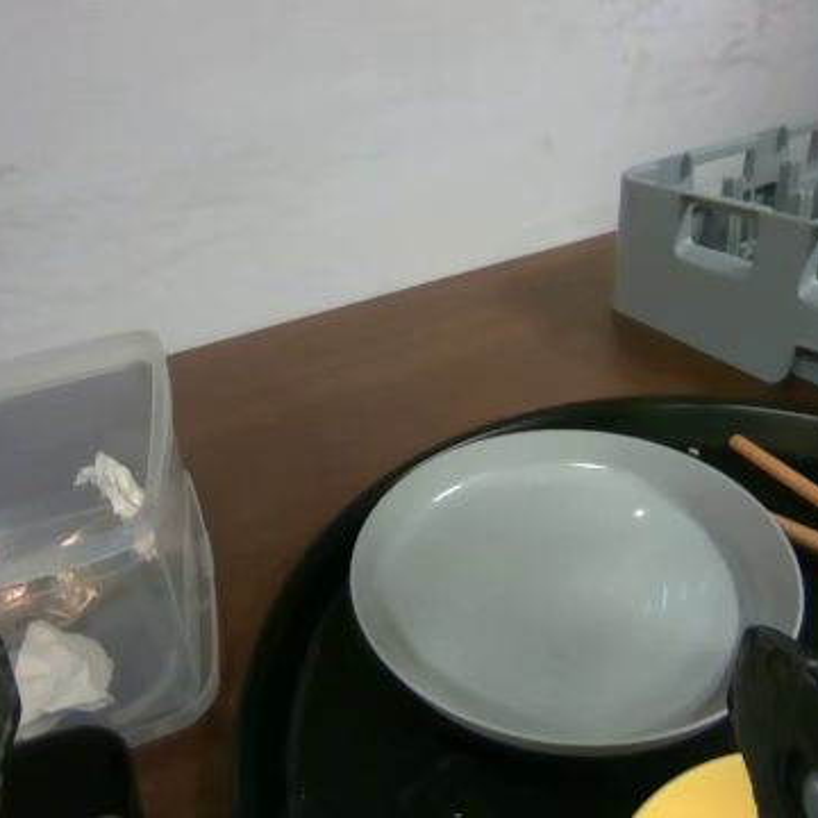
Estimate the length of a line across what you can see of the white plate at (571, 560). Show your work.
Physical size ≈ 18.2 cm
Edges: (353, 591), (800, 591)
Size in the image = 800 − 353 = 447 px
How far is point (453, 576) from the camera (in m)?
0.347
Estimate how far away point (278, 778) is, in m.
0.268
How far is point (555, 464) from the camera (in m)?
0.392
